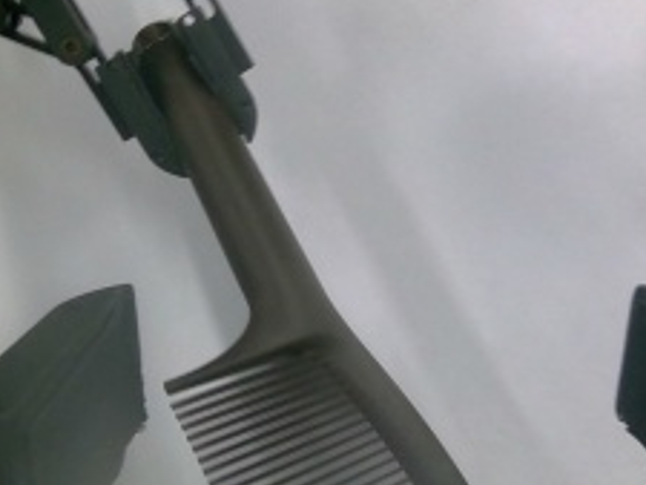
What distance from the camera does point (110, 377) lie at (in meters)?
0.083

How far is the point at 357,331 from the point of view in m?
0.221

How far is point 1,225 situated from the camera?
262mm

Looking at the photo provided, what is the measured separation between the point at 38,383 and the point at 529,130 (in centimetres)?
22.1

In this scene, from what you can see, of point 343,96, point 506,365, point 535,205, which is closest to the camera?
point 506,365

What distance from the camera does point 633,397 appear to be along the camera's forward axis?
0.306 feet

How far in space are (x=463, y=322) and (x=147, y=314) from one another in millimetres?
117

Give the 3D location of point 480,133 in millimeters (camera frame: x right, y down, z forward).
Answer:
(63, -43, 251)

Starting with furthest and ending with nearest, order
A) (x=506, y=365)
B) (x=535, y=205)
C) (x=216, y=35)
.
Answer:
(x=535, y=205) > (x=506, y=365) > (x=216, y=35)

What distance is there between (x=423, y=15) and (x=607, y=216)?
0.401ft

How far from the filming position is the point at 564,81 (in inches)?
10.09

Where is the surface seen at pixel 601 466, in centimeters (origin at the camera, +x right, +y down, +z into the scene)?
(8.7, 7.0, 19.0)

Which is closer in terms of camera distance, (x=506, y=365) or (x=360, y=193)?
(x=506, y=365)

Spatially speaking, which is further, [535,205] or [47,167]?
[47,167]

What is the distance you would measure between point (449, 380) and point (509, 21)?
16.1 centimetres

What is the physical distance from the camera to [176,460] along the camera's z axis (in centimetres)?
20.9

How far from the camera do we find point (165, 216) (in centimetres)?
25.3

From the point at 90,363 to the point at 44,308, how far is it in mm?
183

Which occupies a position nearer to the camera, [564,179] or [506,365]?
[506,365]

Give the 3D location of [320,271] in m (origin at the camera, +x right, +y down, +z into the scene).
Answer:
(-0.001, 0.011, 0.233)

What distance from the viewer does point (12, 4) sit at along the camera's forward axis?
6.64 inches

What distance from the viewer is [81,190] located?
0.867ft

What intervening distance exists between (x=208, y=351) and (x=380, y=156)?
10.2 centimetres
